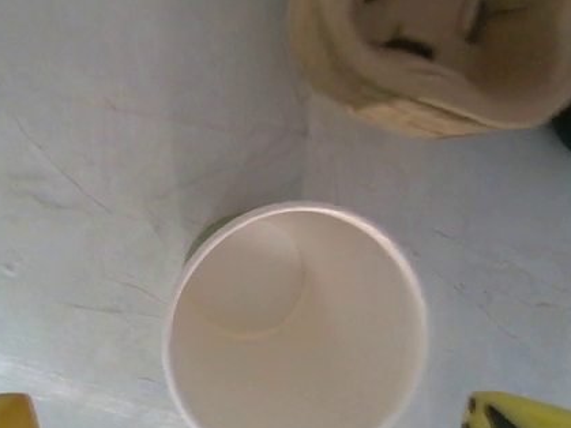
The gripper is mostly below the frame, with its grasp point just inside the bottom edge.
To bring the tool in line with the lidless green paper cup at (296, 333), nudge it right.
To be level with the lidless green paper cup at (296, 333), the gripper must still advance 142 millimeters.
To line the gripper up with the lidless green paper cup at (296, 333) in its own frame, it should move 25 millimeters to the right and 93 millimeters down.
